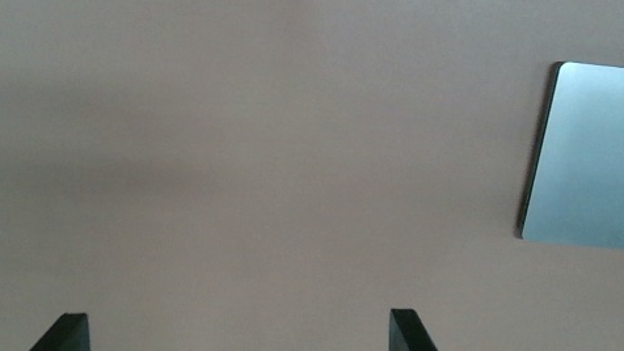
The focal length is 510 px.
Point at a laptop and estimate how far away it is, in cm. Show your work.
Pixel: (608, 182)
Edge pixels: (603, 247), (618, 66)
Span in pixels = sqrt((618 - 603)^2 + (247 - 66)^2) = 182 px
Real span: about 21.2 cm
Depth = focal length * real span / span in pixels = 510 * 21.2 / 182 = 59.4 cm
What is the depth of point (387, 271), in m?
0.60
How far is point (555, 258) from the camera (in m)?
0.60
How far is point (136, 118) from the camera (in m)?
0.56
